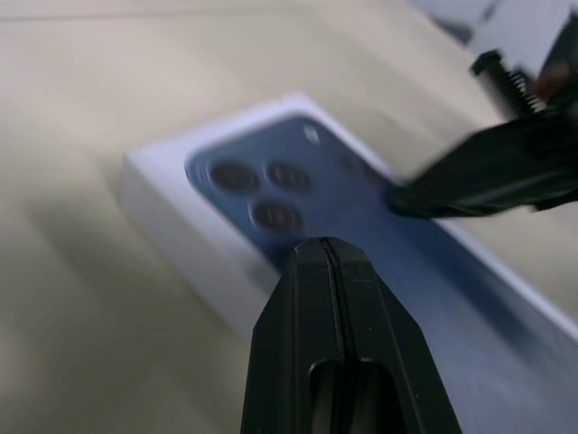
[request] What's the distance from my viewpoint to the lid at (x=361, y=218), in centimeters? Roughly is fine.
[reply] around 13 cm
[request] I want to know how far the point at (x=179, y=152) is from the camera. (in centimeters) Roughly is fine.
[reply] around 11 cm
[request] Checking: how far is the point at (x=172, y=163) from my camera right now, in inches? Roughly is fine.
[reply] around 4 in
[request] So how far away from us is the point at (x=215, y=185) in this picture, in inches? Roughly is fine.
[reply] around 4 in
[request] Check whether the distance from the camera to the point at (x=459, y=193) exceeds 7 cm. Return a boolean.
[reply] true
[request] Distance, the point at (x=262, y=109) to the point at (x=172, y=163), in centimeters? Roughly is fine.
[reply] around 5 cm
